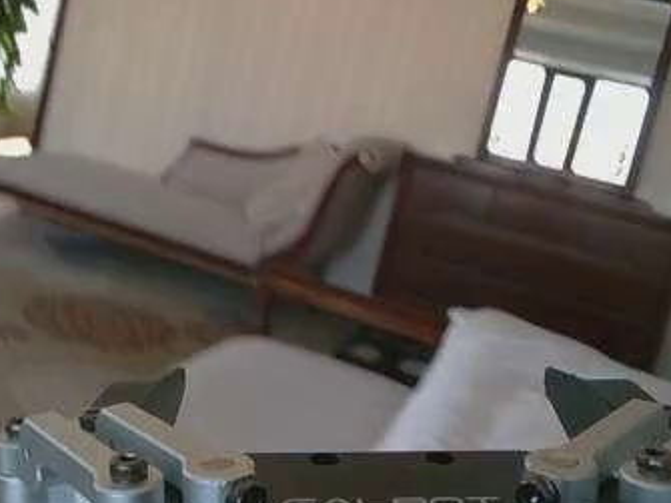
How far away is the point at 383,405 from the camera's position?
1.570m

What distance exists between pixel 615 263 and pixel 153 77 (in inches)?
97.04

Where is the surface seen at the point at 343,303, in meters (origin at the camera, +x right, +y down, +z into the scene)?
(0.018, 0.117, 1.818)

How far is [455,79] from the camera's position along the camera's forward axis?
3631 millimetres

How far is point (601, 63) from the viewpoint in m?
3.414

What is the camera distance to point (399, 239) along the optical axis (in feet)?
10.797

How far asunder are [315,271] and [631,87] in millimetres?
1582

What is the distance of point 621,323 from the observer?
3074 mm

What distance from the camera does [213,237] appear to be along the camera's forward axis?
3.284 metres

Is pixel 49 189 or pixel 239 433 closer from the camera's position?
pixel 239 433

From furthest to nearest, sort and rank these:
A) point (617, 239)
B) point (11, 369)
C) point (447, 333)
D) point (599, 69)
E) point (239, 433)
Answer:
point (599, 69) > point (617, 239) > point (11, 369) > point (447, 333) > point (239, 433)

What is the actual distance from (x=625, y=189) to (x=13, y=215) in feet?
9.859

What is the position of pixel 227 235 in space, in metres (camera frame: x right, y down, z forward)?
(-0.449, -0.069, 3.283)

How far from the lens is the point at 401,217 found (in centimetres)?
328.0

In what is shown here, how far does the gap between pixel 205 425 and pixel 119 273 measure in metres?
2.390

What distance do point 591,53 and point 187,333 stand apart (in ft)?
6.868

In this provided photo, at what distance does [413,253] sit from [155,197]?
1.200 meters

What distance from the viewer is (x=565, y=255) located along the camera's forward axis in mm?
3106

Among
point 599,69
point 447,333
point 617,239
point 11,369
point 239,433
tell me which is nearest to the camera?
point 239,433

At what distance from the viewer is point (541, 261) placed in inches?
123.45

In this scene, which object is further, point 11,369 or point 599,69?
point 599,69

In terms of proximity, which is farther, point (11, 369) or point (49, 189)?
point (49, 189)

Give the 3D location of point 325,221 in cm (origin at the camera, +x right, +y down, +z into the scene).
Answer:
(-4.0, -12.1, 313.8)
